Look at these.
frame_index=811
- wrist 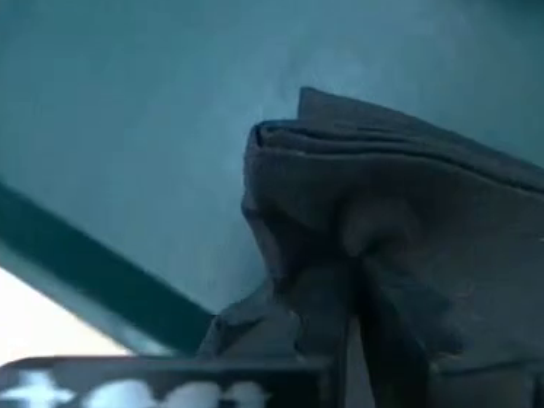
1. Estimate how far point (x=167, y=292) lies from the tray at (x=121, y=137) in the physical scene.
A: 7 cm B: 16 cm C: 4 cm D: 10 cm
A
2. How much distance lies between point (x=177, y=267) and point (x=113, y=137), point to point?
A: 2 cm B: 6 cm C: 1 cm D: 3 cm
B
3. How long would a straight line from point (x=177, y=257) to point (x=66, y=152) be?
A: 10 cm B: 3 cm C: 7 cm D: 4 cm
C
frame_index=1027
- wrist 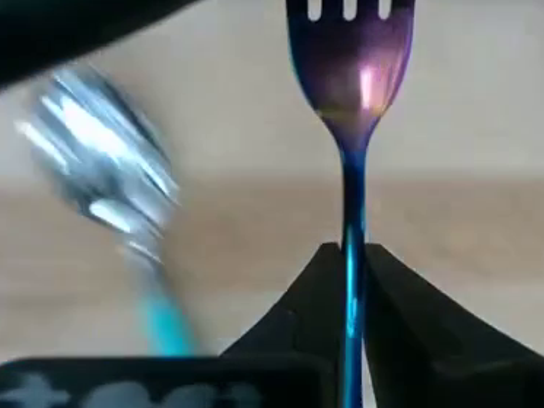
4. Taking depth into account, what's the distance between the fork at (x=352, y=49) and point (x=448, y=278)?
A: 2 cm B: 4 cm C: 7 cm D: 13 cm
D
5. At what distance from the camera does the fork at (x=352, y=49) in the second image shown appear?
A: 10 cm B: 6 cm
A
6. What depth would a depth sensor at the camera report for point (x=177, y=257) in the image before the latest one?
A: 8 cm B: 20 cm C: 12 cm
B
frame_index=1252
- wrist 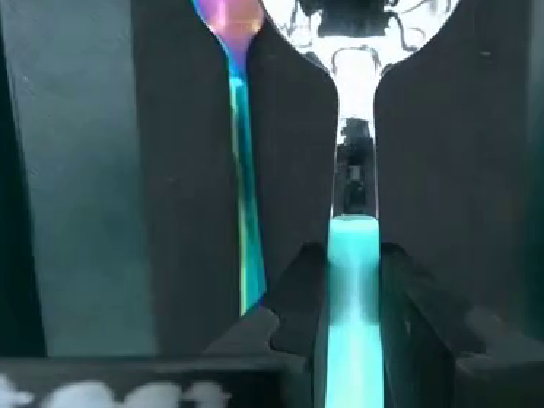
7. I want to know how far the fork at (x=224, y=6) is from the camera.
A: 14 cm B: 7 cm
A
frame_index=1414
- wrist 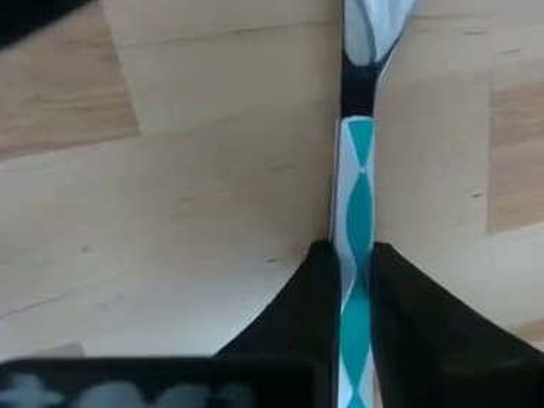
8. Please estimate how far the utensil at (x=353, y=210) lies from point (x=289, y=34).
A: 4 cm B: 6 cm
A
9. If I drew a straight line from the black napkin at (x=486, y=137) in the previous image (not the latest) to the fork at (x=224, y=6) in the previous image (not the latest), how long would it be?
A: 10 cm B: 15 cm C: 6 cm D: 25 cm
A
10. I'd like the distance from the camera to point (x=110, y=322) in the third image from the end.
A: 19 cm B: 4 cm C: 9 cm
A
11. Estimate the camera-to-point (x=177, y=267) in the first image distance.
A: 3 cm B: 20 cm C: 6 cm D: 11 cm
B
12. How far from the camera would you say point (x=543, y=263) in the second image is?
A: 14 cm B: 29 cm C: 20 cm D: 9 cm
C
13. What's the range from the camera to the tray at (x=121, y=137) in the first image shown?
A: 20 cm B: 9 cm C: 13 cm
A
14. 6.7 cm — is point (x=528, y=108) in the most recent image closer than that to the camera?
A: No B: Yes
A
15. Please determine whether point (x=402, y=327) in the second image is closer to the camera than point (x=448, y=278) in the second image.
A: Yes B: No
A
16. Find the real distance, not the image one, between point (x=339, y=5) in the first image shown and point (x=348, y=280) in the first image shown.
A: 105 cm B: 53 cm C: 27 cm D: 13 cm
D
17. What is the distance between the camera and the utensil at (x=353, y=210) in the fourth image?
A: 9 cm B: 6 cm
A
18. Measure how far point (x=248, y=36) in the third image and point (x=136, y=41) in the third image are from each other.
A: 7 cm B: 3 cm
B
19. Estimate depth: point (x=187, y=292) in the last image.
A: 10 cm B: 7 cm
A
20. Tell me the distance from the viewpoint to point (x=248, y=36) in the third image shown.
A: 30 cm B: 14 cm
B
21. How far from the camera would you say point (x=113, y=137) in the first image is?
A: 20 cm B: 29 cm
A
